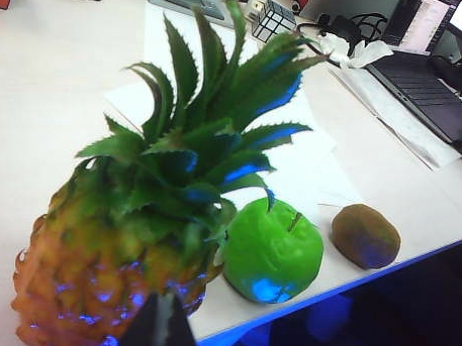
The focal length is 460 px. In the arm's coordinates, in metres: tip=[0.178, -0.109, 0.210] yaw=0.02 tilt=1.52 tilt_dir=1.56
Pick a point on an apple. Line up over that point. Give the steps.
Apple: at (274, 252)
Going straight down, the gripper lands: below the picture
Error right in the picture ≈ 0.130 m
Error up in the picture ≈ 0.170 m
Picture right, in the arm's axes = (cos(yaw), sin(yaw)) = (cos(0.02), sin(0.02)) = (1.000, 0.020)
Picture up, in the arm's axes = (-sin(yaw), cos(yaw)) = (-0.020, 1.000)
Move = error right * picture right + error up * picture up = 0.130 * (1.000, 0.020) + 0.170 * (-0.020, 1.000) = (0.127, 0.173) m
Target = tip + move = (0.178, -0.109) + (0.127, 0.173) = (0.305, 0.064) m
Length of the move = sqrt(0.127^2 + 0.173^2) = 0.215 m
Lined up already (within 0.02 m)? 0.215 >= 0.02, so no
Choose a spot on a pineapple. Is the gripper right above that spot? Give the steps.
Pineapple: at (113, 278)
Going straight down, the gripper lands: below the picture
Error right in the picture ≈ 0.011 m
Error up in the picture ≈ 0.078 m
Picture right, in the arm's axes = (cos(yaw), sin(yaw)) = (cos(0.02), sin(0.02)) = (1.000, 0.020)
Picture up, in the arm's axes = (-sin(yaw), cos(yaw)) = (-0.020, 1.000)
Move = error right * picture right + error up * picture up = 0.011 * (1.000, 0.020) + 0.078 * (-0.020, 1.000) = (0.009, 0.078) m
Target = tip + move = (0.178, -0.109) + (0.009, 0.078) = (0.187, -0.031) m
Length of the move = sqrt(0.009^2 + 0.078^2) = 0.079 m
Lined up (within 0.02 m)? 0.079 >= 0.02, so no
